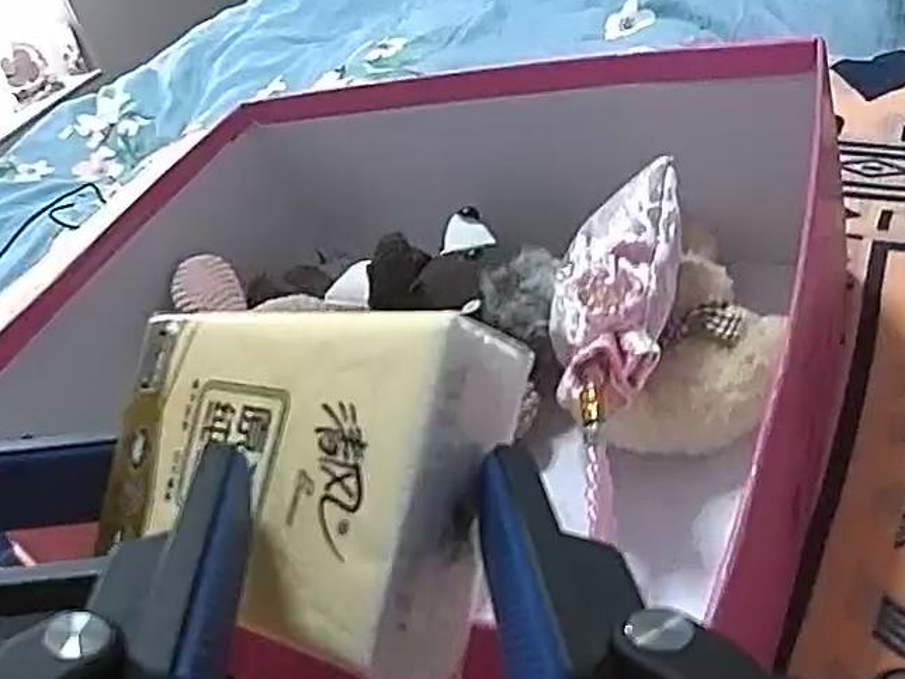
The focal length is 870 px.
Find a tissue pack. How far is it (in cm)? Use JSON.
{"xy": [316, 463], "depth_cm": 12.1}
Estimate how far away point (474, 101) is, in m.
0.371
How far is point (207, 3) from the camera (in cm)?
279.9
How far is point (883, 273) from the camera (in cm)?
31.4
